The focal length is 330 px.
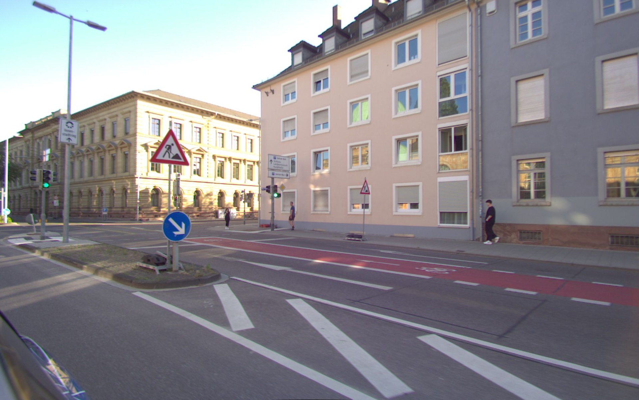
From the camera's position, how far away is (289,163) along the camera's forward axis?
2335 cm

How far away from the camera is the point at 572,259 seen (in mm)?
10372

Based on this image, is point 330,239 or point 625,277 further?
point 330,239

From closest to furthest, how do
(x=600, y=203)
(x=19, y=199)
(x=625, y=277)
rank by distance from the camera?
(x=625, y=277) → (x=600, y=203) → (x=19, y=199)

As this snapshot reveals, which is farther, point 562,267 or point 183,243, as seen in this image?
point 183,243

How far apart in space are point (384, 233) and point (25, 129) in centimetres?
7768

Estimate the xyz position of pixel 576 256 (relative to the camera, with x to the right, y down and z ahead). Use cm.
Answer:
(855, 181, 1084)

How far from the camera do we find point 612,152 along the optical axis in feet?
40.7

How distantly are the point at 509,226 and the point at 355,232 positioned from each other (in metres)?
8.37

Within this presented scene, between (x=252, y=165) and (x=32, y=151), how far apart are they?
141 feet

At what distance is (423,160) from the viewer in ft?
57.2

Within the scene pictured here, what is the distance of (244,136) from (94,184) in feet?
78.0

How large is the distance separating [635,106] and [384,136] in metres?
10.4

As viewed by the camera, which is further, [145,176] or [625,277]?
[145,176]

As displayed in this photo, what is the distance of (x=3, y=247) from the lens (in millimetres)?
12557

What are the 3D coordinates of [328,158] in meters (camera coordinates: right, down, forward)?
(1.09, -2.99, 25.63)

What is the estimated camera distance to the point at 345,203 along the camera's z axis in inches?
824

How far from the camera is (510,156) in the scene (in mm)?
14617

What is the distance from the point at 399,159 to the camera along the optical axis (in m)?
18.6

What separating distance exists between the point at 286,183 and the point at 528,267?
1777cm

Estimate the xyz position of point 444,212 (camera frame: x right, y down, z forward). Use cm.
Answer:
(663, 67, 1697)

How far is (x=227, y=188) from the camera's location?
54.6 metres

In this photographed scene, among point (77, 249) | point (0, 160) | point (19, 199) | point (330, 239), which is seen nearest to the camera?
point (77, 249)
